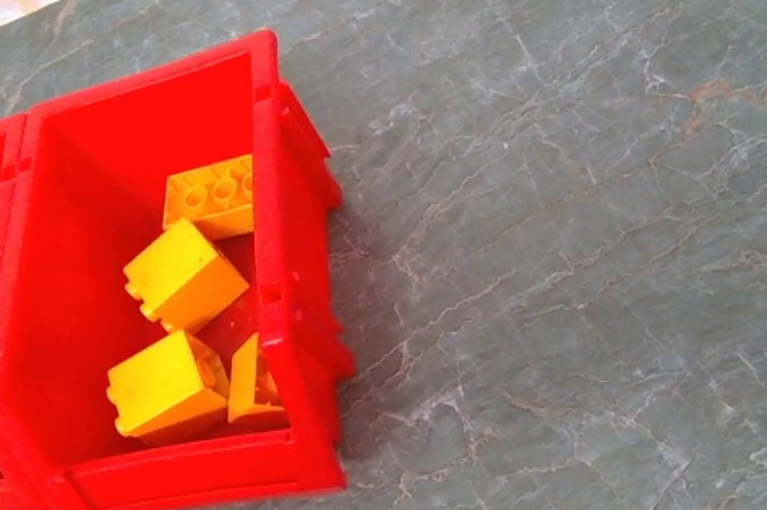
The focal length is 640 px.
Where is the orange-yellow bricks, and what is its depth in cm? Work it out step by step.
Location: (185, 274)
Endpoints: (145, 315), (217, 249)
Size in the image = sqrt((217 - 145)^2 + (315 - 249)^2) = 98 px
Real size ≈ 4.3 cm
Depth = focal length * real size / size in the image = 640 * 4.3 / 98 = 28.1 cm
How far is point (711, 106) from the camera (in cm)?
27.7
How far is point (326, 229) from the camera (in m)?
0.301
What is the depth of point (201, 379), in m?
0.260
